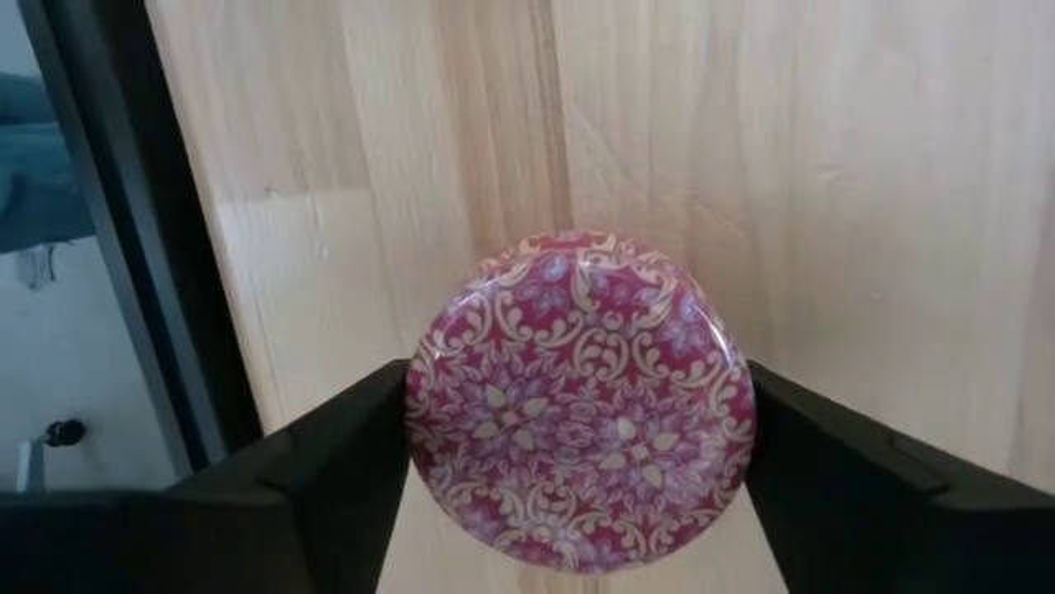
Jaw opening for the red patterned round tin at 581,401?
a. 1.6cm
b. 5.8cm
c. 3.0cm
b

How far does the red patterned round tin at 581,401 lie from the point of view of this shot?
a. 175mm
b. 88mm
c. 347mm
b

